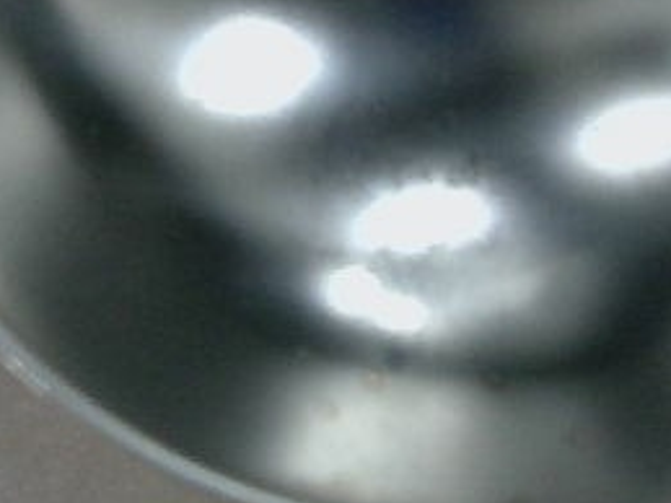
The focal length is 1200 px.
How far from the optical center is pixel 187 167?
0.360 feet

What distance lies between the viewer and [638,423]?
10.3 centimetres

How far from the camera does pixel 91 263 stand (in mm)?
107

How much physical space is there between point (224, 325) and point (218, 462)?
1.2cm

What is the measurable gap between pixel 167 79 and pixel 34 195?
16 mm

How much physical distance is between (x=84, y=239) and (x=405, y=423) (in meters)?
0.033

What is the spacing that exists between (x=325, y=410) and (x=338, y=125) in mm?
26

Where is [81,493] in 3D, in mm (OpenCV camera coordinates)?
(-48, 45, 227)

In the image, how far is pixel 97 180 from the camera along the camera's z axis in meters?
0.108

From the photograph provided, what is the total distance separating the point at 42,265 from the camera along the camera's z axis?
106 mm

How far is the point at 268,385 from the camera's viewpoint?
10.6 cm

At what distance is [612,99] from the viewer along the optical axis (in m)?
0.108

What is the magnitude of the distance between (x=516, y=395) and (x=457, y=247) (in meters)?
0.014

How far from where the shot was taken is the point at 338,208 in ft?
0.360

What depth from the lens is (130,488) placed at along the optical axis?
22.6cm

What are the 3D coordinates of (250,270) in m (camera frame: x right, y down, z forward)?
(-0.008, 0.002, 0.109)

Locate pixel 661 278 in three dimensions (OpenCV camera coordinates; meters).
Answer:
(0.029, 0.002, 0.107)

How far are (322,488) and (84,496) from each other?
0.447ft
